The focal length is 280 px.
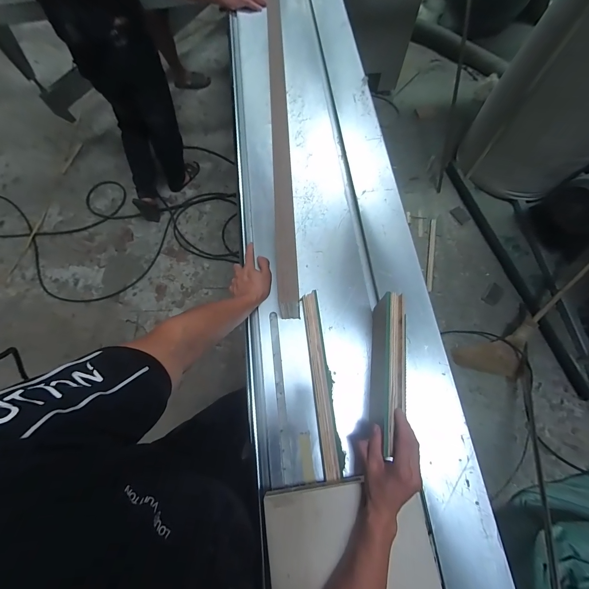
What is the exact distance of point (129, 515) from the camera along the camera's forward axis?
1.303ft

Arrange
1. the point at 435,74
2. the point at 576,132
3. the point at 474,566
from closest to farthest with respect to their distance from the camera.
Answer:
the point at 474,566 → the point at 576,132 → the point at 435,74

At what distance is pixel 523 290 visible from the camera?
150.4cm

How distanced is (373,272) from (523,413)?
4.201 feet

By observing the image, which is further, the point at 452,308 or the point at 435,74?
the point at 435,74

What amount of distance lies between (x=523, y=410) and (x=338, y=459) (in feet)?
4.361

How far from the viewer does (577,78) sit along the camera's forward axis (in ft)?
3.538

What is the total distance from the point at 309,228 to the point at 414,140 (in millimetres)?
1691

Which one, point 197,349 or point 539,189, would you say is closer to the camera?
point 197,349

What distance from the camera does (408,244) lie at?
68.6 centimetres

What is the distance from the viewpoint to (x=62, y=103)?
1699 mm

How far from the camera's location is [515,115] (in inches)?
49.49

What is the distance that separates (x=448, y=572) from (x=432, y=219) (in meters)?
1.638

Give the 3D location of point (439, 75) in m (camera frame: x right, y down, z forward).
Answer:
(1.088, -1.646, 2.139)

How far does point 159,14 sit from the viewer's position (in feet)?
5.407

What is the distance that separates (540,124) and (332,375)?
1.521 m

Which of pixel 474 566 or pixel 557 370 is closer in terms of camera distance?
pixel 474 566

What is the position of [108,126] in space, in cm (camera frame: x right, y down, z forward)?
(-142.7, -129.3, 219.0)

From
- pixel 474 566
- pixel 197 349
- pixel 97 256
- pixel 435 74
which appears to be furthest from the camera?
pixel 435 74

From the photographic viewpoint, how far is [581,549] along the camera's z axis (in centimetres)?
94.4

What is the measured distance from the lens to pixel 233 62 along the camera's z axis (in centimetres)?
90.5

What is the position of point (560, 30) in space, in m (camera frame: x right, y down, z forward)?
(0.965, -0.959, 1.034)

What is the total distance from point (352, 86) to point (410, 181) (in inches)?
45.49
